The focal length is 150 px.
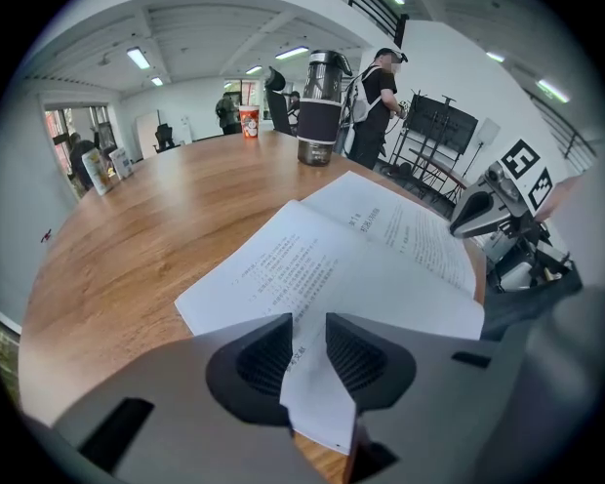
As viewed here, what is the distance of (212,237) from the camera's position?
0.16m

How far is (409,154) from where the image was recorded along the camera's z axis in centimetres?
227.9

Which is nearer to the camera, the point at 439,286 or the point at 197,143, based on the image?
the point at 439,286

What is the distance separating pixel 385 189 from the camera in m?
0.26

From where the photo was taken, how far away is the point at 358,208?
20.7cm

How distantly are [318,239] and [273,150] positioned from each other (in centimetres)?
37.9

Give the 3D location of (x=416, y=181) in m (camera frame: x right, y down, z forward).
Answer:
(2.297, -1.217, 2.391)

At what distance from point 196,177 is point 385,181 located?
44.7 cm

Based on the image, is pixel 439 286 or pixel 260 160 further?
pixel 260 160

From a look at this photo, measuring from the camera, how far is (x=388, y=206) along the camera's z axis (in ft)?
0.72

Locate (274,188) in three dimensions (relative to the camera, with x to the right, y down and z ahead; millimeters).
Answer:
(-48, -91, 241)

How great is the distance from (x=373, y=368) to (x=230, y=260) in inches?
5.63

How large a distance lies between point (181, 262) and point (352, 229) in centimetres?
20.1

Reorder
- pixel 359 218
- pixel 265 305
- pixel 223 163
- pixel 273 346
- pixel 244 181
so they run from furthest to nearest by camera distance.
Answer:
pixel 223 163 → pixel 244 181 → pixel 359 218 → pixel 265 305 → pixel 273 346

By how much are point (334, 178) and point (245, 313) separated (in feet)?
0.96

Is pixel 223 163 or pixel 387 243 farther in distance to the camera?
pixel 223 163

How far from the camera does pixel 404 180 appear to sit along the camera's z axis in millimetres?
2522

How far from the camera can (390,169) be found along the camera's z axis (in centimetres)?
269.9

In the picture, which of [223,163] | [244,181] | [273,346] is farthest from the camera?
[223,163]

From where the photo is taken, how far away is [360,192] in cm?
23.9

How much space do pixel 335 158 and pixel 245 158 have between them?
25.5cm

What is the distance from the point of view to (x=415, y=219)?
20.6 centimetres

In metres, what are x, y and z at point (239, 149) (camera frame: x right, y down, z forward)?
(-0.200, -0.291, 0.399)
